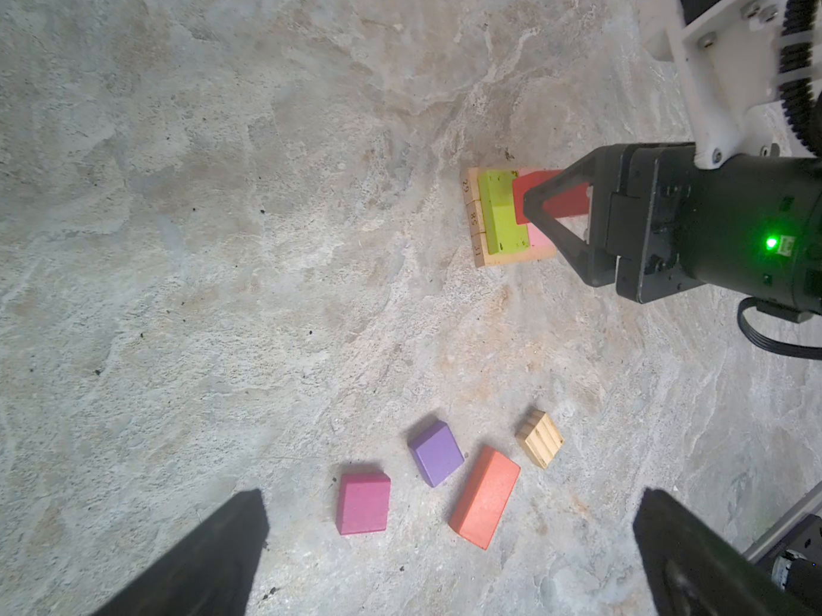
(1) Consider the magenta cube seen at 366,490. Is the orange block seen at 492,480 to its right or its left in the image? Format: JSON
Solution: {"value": "right"}
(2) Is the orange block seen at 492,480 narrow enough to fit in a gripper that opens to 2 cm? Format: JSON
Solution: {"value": false}
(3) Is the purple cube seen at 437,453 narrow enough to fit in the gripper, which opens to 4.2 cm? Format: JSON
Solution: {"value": true}
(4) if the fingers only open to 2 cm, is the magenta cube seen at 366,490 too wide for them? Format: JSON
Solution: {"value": true}
